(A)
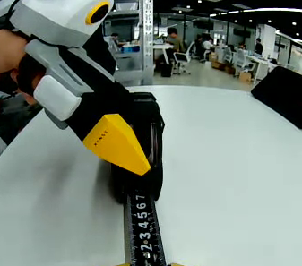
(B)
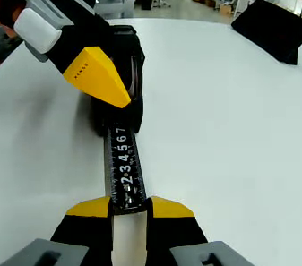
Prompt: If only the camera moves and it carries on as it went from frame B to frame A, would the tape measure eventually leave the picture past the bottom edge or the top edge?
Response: the bottom edge

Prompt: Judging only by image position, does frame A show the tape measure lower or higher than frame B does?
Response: lower

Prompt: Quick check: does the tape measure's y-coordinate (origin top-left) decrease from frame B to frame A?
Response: no

